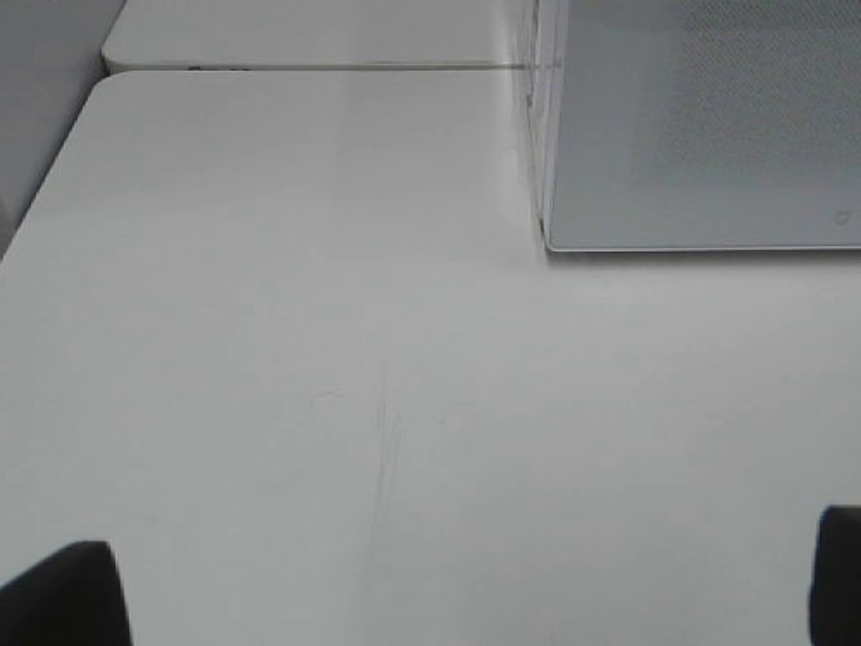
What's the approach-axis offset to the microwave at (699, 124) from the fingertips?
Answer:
37.7 cm
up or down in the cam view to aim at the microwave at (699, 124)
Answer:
up
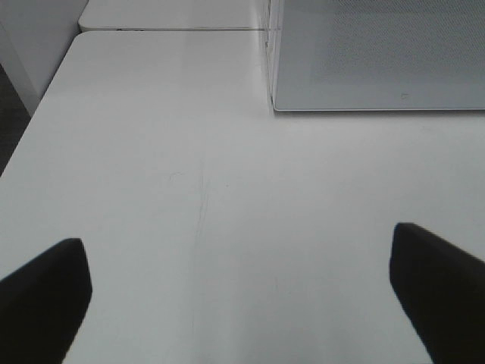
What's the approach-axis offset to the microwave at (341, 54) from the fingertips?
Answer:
37.6 cm
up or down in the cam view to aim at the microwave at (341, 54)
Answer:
up
